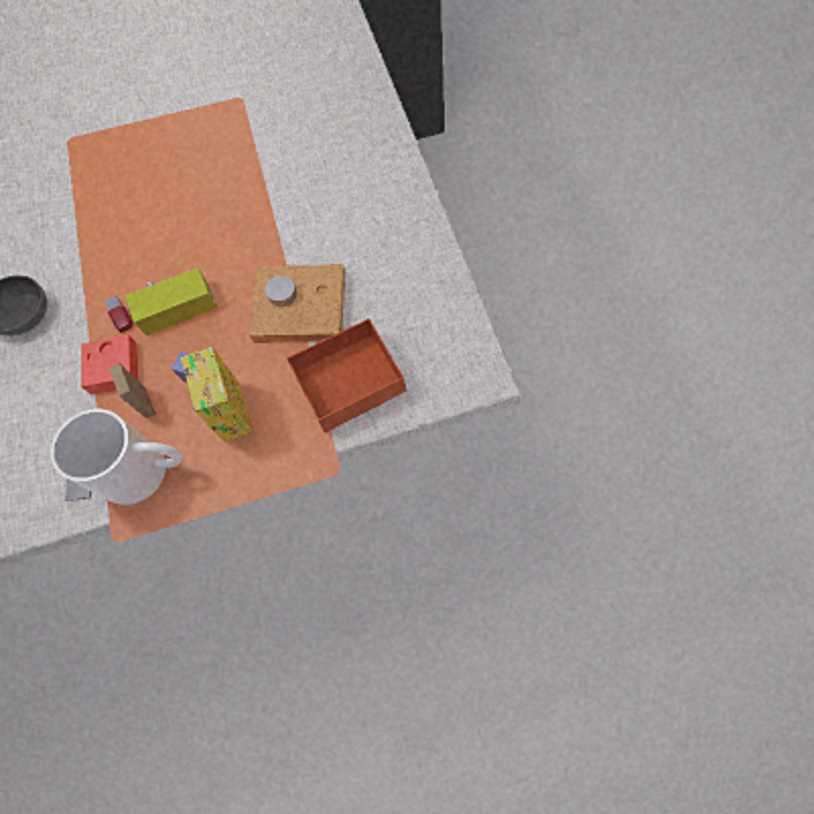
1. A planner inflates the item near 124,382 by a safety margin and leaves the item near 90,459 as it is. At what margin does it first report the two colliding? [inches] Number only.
1.1
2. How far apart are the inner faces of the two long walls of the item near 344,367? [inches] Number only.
3.5
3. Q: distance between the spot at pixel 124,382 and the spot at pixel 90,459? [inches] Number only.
3.9
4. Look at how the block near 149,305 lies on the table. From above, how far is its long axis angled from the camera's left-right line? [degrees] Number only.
24
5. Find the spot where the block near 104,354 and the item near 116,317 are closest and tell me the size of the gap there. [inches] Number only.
0.7
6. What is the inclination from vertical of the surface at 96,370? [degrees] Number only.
90
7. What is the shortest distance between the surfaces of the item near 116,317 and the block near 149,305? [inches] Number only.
0.4
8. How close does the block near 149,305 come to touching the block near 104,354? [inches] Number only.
0.6
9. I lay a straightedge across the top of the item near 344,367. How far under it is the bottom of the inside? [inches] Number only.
1.5
